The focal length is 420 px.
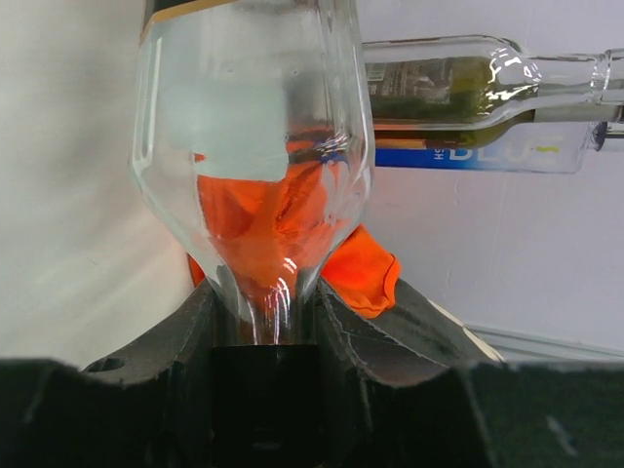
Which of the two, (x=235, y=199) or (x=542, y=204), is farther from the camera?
(x=542, y=204)

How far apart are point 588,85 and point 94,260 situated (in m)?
0.29

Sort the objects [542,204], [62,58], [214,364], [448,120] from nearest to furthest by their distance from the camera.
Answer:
1. [214,364]
2. [62,58]
3. [448,120]
4. [542,204]

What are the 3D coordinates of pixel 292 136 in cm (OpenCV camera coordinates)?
(-0.5, -2.6, 11.3)

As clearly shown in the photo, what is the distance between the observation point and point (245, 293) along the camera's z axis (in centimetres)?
11.6

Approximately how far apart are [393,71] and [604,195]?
18.30 inches

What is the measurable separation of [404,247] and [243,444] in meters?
0.64

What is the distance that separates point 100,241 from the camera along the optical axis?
8.57 inches

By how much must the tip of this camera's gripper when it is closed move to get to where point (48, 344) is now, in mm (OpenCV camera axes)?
(-112, 36, 43)

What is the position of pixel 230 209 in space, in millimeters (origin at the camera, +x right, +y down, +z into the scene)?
(-22, -7, 113)

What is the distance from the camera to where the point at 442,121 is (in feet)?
0.91

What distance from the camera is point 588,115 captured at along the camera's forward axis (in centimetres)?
27.5

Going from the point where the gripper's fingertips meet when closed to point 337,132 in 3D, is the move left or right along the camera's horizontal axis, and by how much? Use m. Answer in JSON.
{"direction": "right", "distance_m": 0.023}

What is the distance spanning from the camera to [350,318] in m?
0.10

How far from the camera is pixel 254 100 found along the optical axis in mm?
112

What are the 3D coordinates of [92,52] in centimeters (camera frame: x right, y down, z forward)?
(-11.0, -9.1, 20.0)

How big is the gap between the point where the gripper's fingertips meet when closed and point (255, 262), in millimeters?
34

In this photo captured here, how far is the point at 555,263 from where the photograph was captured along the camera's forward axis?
0.65 meters

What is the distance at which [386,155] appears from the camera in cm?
45.2

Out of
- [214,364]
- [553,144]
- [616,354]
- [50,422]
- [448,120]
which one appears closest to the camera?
[50,422]

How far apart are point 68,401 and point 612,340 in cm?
80.3

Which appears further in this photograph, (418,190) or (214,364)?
(418,190)

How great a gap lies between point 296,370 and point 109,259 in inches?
6.53

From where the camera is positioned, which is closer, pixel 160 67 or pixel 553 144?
pixel 160 67

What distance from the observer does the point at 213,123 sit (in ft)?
0.36

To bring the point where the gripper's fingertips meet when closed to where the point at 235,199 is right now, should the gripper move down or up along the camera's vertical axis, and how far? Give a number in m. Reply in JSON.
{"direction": "up", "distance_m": 0.027}

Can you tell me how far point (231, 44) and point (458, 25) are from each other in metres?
0.54
